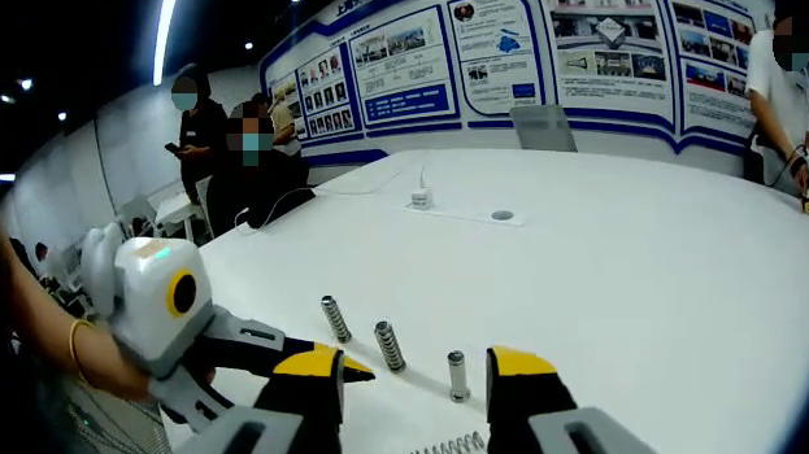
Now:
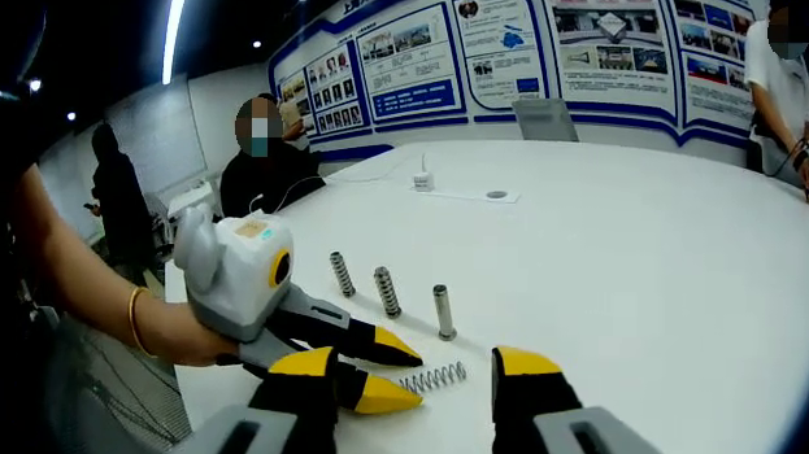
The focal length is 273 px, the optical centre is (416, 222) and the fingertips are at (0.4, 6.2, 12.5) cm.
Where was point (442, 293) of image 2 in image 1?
[459, 363]
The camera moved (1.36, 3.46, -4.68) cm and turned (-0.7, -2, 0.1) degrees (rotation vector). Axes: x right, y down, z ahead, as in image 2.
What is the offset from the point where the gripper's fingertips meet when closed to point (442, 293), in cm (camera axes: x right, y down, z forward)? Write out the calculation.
Match in image 1: (459, 363)
Lens distortion: too large to triangulate
Depth ≈ 21.2 cm
Right of the camera ≈ 2.0 cm
Down from the camera ≈ 5.7 cm
From the fingertips = (right, down, depth) − fingertips = (2.0, 5.7, 21.2) − (0.4, 6.2, 12.5) = (1.6, -0.5, 8.7) cm
Is that point where the fingertips would close? no
